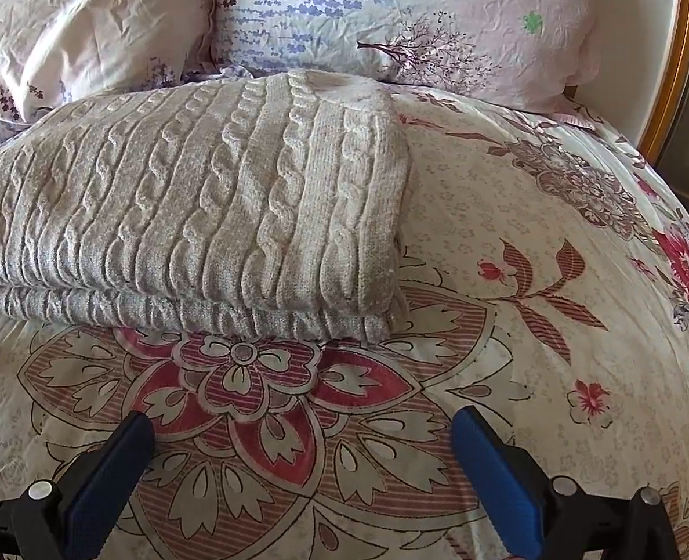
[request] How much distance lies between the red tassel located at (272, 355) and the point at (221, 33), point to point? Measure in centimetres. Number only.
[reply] not in frame
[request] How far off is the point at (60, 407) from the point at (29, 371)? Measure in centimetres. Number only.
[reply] 2.7
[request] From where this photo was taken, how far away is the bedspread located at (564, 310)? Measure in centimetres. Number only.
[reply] 15.0
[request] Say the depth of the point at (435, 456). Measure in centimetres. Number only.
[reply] 10.5
